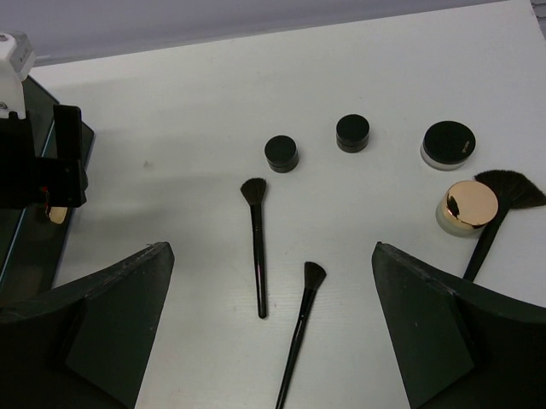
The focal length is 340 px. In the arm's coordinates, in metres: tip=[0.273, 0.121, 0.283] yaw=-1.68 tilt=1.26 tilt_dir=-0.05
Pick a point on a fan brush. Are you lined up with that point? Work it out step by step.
Fan brush: pixel (499, 213)
Going straight down, the gripper lands at: (317, 311)
Error right in the image ≈ 0.224 m
Error up in the image ≈ 0.107 m
Image right, in the arm's axes = (cos(yaw), sin(yaw)) = (cos(-1.68), sin(-1.68)) = (-0.109, -0.994)
Image up, in the arm's axes = (-sin(yaw), cos(yaw)) = (0.994, -0.109)
Move = error right × image right + error up × image up = 0.224 × (-0.109, -0.994) + 0.107 × (0.994, -0.109) = (0.082, -0.234) m
New position = tip + move = (0.273, 0.121) + (0.082, -0.234) = (0.355, -0.113) m
Length of the move = √(0.082² + (-0.234)²) = 0.248 m
Lined up (within 0.02 m)? 0.248 ≥ 0.02, so no
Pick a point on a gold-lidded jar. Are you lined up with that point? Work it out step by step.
Gold-lidded jar: pixel (467, 207)
Going straight down, the gripper lands at: (317, 311)
Error right in the image ≈ 0.176 m
Error up in the image ≈ 0.104 m
Image right, in the arm's axes = (cos(yaw), sin(yaw)) = (cos(-1.68), sin(-1.68)) = (-0.109, -0.994)
Image up, in the arm's axes = (-sin(yaw), cos(yaw)) = (0.994, -0.109)
Move = error right × image right + error up × image up = 0.176 × (-0.109, -0.994) + 0.104 × (0.994, -0.109) = (0.084, -0.186) m
New position = tip + move = (0.273, 0.121) + (0.084, -0.186) = (0.357, -0.065) m
Length of the move = √(0.084² + (-0.186)²) = 0.204 m
Lined up (within 0.02 m)? 0.204 ≥ 0.02, so no
